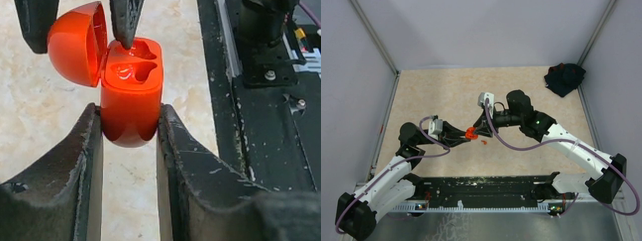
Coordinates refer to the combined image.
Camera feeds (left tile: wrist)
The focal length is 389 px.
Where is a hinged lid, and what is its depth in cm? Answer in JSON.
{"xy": [77, 43], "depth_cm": 11.6}
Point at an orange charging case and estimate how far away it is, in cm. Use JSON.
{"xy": [131, 94], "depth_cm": 11.7}
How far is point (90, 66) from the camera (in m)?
0.12
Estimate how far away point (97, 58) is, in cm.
12.5
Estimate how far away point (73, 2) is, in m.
0.66
